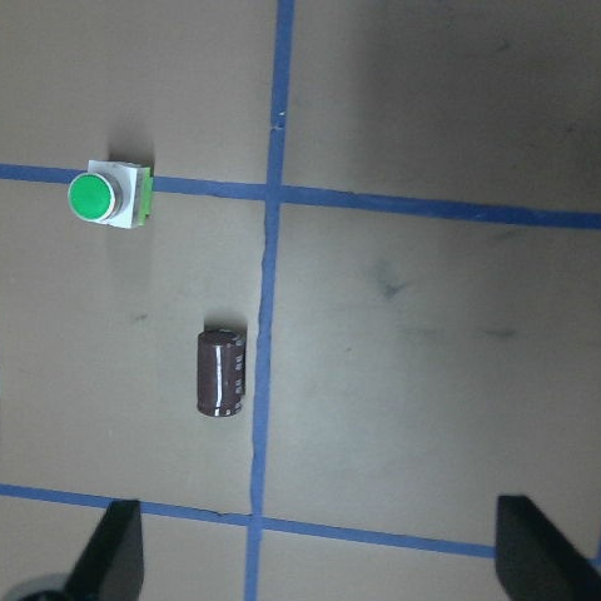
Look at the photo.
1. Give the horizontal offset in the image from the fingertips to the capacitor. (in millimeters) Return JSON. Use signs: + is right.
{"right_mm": -42}
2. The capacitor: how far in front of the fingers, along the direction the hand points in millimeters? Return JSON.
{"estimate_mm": 208}
